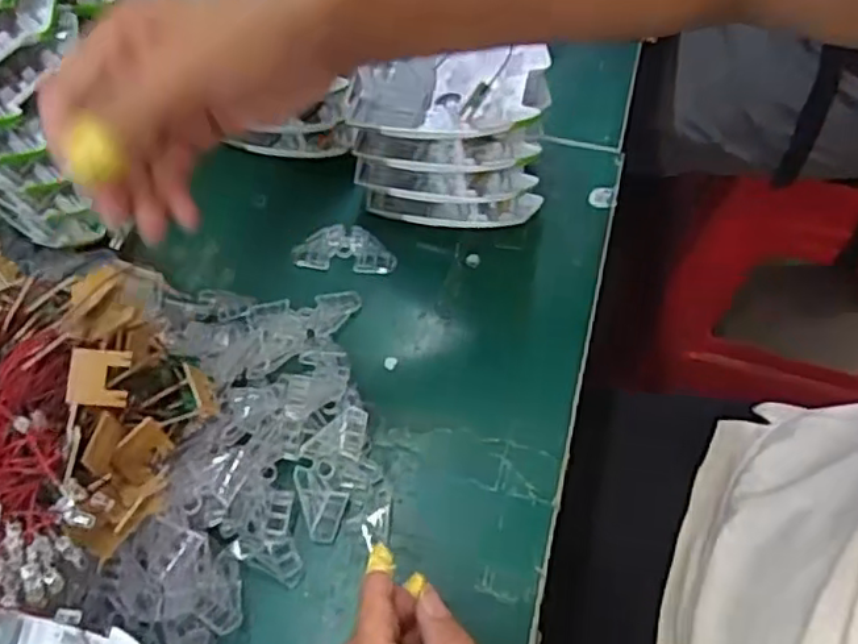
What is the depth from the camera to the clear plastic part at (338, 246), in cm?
49.4
